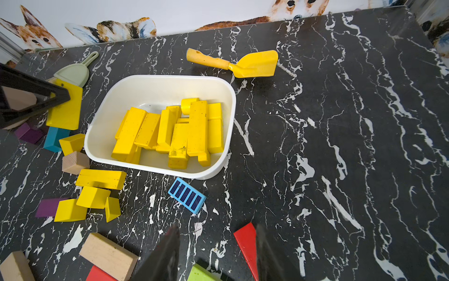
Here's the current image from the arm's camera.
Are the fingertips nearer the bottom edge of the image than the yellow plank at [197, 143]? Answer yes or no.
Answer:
yes
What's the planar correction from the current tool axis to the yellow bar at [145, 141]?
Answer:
0.123 m left / 0.029 m down
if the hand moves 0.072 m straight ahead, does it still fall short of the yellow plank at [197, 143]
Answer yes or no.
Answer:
yes
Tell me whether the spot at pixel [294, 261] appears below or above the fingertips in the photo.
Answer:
below
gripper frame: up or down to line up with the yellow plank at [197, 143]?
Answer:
down
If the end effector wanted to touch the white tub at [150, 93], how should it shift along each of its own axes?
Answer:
0.143 m left / 0.027 m up / 0.271 m forward
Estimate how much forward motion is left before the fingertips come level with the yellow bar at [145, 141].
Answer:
0.174 m
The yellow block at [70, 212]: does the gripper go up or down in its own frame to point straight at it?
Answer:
down
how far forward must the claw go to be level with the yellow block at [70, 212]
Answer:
0.117 m
